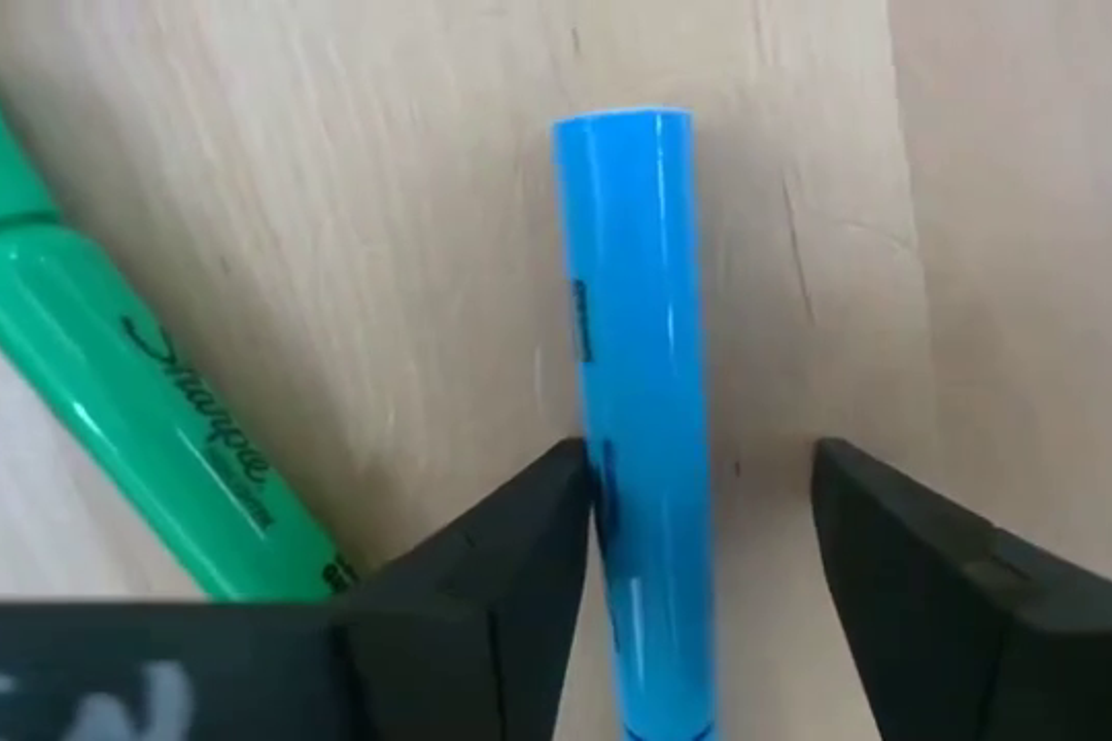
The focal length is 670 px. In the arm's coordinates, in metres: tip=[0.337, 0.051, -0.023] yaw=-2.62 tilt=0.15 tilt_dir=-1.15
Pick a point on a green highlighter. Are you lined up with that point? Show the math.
Green highlighter: pixel (128, 392)
Going straight down, the gripper lands at: (711, 485)
Error right in the image ≈ -0.073 m
Error up in the image ≈ 0.022 m
Image right, in the arm's axes = (cos(yaw), sin(yaw)) = (cos(-2.62), sin(-2.62)) = (-0.867, -0.498)
Image up, in the arm's axes = (-sin(yaw), cos(yaw)) = (0.498, -0.867)
Move = error right × image right + error up × image up = -0.073 × (-0.867, -0.498) + 0.022 × (0.498, -0.867) = (0.074, 0.017) m
Goal = tip + move = (0.337, 0.051) + (0.074, 0.017) = (0.411, 0.068) m
Length of the move = √(0.074² + 0.017²) = 0.076 m
Lined up (within 0.02 m)? 0.076 ≥ 0.02, so no
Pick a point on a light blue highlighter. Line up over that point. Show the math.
Light blue highlighter: pixel (635, 392)
Going straight down, the gripper lands at: (711, 485)
Error right in the image ≈ -0.013 m
Error up in the image ≈ 0.022 m
Image right, in the arm's axes = (cos(yaw), sin(yaw)) = (cos(-2.62), sin(-2.62)) = (-0.867, -0.498)
Image up, in the arm's axes = (-sin(yaw), cos(yaw)) = (0.498, -0.867)
Move = error right × image right + error up × image up = -0.013 × (-0.867, -0.498) + 0.022 × (0.498, -0.867) = (0.022, -0.013) m
Goal = tip + move = (0.337, 0.051) + (0.022, -0.013) = (0.359, 0.038) m
Length of the move = √(0.022² + (-0.013)²) = 0.026 m
Lined up to begin with (within 0.02 m)? 0.026 ≥ 0.02, so no
